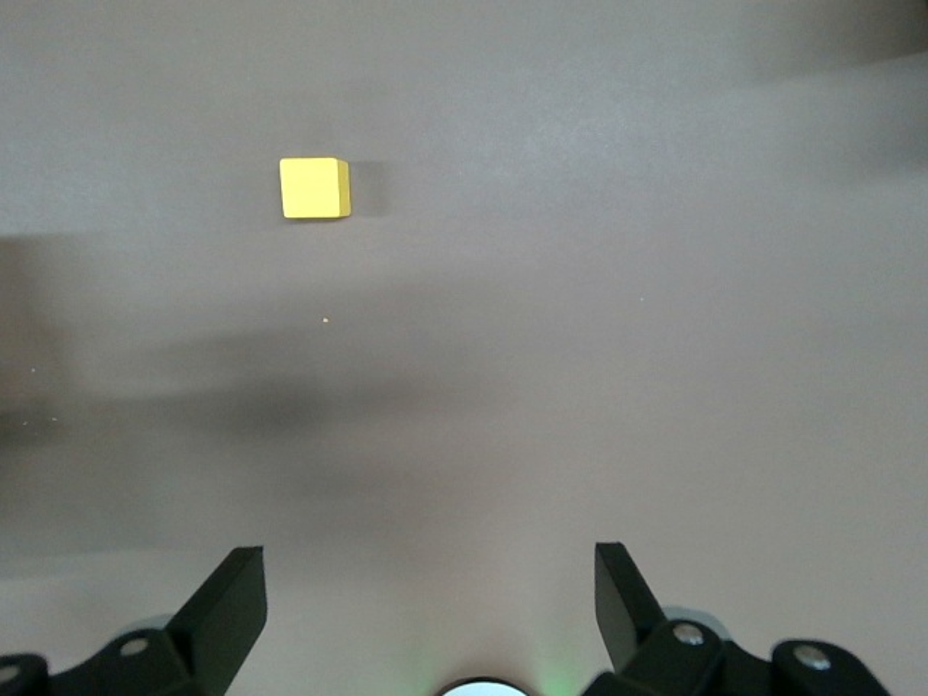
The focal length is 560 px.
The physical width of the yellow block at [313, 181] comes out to 0.056 m.
